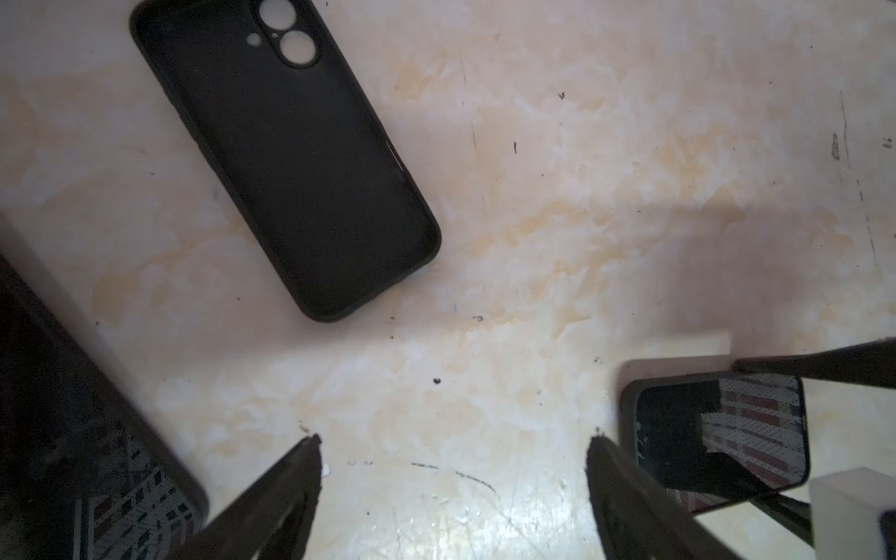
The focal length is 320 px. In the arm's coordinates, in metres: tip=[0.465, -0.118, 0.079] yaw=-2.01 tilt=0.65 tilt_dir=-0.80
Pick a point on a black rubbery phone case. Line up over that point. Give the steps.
Black rubbery phone case: at (284, 127)
Where the gripper would land: (416, 404)
Offset right in the image ≈ -0.066 m
Offset up in the image ≈ 0.125 m
Image right, in the arm's axes = (cos(yaw), sin(yaw)) = (cos(-2.01), sin(-2.01)) = (-0.425, -0.905)
Image up, in the arm's axes = (-sin(yaw), cos(yaw)) = (0.905, -0.425)
Move = offset right × image right + offset up × image up = -0.066 × (-0.425, -0.905) + 0.125 × (0.905, -0.425) = (0.141, 0.007) m
Goal = tip + move = (0.465, -0.118) + (0.141, 0.007) = (0.606, -0.111) m
Length of the move = √(0.141² + 0.007²) = 0.141 m
Lined up to begin with (within 0.02 m)? 0.141 ≥ 0.02, so no
